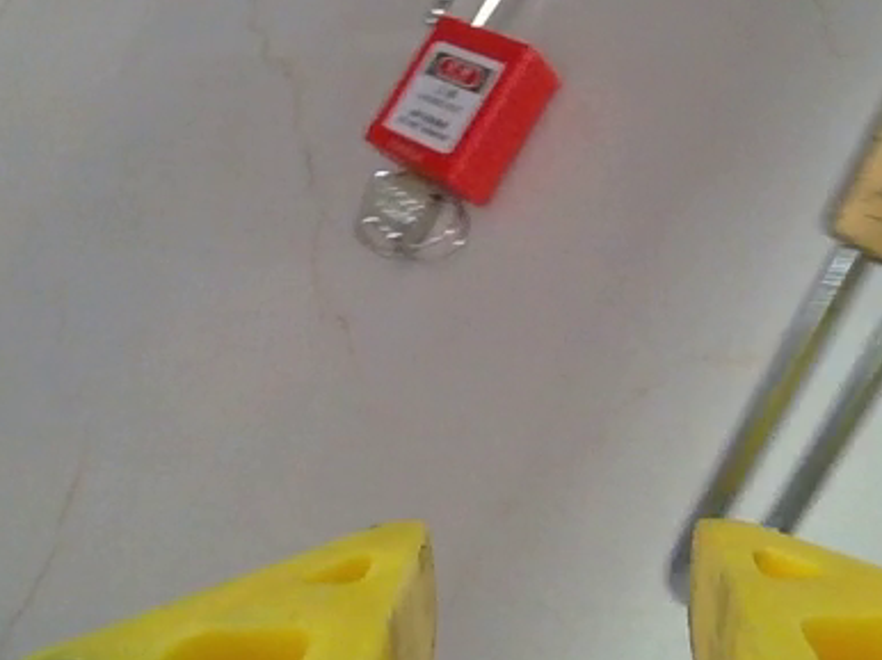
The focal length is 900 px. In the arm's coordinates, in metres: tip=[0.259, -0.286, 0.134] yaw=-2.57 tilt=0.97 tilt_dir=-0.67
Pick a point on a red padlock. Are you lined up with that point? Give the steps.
Red padlock: pixel (467, 113)
Going straight down, the gripper lands at: (794, 613)
Offset right in the picture ≈ -0.069 m
Offset up in the picture ≈ 0.130 m
Picture right, in the arm's axes = (cos(yaw), sin(yaw)) = (cos(-2.57), sin(-2.57)) = (-0.841, -0.541)
Picture up, in the arm's axes = (-sin(yaw), cos(yaw)) = (0.541, -0.841)
Move = offset right × picture right + offset up × picture up = -0.069 × (-0.841, -0.541) + 0.130 × (0.541, -0.841) = (0.128, -0.072) m
Target = tip + move = (0.259, -0.286) + (0.128, -0.072) = (0.387, -0.358) m
Length of the move = √(0.128² + (-0.072)²) = 0.147 m
Lined up (within 0.02 m)? 0.147 ≥ 0.02, so no
